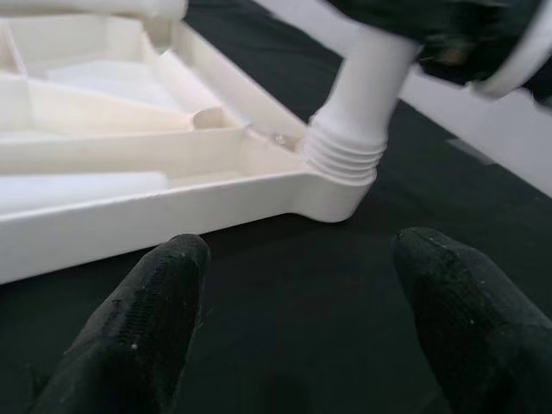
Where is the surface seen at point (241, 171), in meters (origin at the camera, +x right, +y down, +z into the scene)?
(-0.026, -0.026, 0.223)

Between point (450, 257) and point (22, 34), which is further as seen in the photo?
point (22, 34)

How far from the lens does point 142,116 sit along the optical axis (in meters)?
0.197

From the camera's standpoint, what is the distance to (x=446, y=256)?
76mm

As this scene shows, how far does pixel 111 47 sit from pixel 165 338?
0.319 m

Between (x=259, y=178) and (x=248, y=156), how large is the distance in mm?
46

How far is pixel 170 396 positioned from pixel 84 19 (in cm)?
32.3

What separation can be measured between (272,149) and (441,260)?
143mm

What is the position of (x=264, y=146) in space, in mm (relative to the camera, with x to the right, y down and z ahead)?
(-10, -39, 207)

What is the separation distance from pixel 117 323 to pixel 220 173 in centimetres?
16.3

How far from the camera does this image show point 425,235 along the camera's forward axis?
8.9cm

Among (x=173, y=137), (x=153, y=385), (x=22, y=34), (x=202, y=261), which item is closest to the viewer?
(x=153, y=385)

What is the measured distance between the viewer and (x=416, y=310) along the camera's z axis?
0.086m

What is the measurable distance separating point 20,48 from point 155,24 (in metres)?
0.117

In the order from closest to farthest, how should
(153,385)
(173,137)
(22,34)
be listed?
(153,385) < (173,137) < (22,34)

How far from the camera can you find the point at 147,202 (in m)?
0.136

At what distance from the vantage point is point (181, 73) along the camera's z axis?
10.45 inches

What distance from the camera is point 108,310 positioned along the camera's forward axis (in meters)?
0.064

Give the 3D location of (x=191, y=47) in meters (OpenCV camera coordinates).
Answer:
(-0.088, -0.160, 0.336)

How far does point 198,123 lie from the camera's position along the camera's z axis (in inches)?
8.18

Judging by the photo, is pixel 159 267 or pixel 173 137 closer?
pixel 159 267

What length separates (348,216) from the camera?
22.7 cm

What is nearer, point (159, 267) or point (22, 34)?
point (159, 267)
